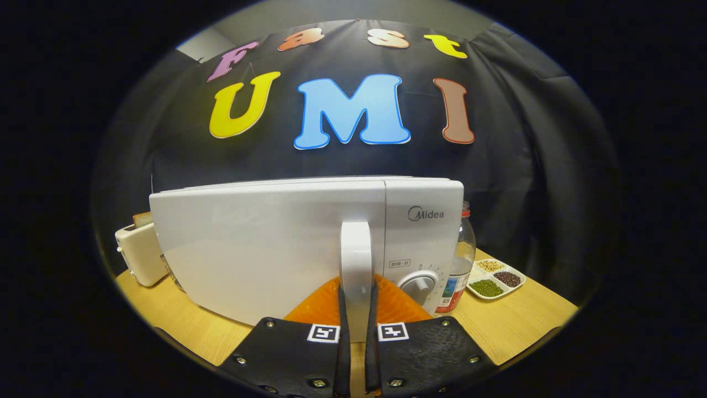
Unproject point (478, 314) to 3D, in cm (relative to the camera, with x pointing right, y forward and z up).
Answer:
(20.4, 20.1, -21.3)

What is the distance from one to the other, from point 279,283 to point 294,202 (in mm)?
87

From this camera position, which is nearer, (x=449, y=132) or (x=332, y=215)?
(x=332, y=215)

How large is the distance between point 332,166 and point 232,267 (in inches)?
16.42

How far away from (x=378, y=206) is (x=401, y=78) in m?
0.590

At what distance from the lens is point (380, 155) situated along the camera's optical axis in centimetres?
49.3

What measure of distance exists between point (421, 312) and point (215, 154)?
725 millimetres

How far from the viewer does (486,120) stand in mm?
470

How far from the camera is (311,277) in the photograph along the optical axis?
13.6 cm

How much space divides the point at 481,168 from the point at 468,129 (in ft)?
0.538

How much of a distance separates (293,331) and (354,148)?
0.499 meters

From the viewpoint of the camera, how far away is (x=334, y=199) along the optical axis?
0.125 metres

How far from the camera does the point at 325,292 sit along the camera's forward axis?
0.350ft

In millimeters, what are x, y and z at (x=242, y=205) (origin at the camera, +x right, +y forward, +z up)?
(-92, 123, 0)

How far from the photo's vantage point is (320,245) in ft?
0.429

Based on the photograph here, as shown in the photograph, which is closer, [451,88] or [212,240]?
[212,240]

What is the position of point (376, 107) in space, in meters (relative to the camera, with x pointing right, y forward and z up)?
(0.055, 0.462, 0.336)

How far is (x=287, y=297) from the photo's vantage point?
0.459 feet

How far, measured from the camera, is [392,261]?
5.41 inches

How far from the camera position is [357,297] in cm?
10.8
